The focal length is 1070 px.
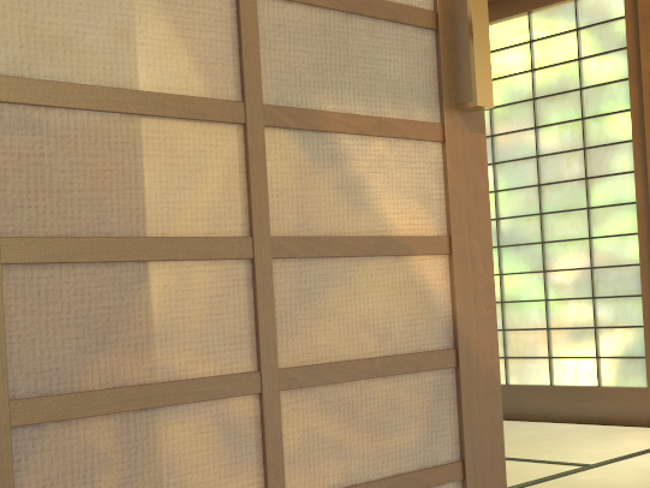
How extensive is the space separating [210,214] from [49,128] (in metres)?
0.24

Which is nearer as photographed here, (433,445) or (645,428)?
(433,445)

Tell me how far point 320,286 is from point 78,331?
1.22ft

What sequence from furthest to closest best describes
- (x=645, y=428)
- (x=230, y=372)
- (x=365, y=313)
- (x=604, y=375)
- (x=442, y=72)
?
(x=604, y=375) → (x=645, y=428) → (x=442, y=72) → (x=365, y=313) → (x=230, y=372)

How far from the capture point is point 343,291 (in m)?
1.55

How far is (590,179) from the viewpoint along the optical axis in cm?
524

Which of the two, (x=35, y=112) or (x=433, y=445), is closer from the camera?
(x=35, y=112)

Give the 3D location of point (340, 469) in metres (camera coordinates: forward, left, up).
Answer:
(1.52, -0.02, -0.32)

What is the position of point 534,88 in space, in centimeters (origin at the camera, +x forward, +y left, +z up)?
(550, -109, 81)

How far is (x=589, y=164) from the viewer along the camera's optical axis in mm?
5248

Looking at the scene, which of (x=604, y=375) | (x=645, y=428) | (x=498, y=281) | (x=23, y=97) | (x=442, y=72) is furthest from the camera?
(x=498, y=281)

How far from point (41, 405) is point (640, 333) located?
4.21 meters

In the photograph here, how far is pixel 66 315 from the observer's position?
1271mm

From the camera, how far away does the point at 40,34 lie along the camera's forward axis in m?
1.28

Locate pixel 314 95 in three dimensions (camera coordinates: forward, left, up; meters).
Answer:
(1.54, 0.01, 0.21)

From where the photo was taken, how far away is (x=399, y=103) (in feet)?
5.43

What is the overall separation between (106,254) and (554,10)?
451cm

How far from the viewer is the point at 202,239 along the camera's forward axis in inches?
54.9

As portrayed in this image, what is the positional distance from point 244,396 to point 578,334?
4128 mm

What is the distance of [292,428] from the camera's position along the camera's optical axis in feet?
4.82

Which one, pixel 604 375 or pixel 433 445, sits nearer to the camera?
pixel 433 445

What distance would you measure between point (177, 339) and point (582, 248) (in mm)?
4189

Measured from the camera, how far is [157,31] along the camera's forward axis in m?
1.38
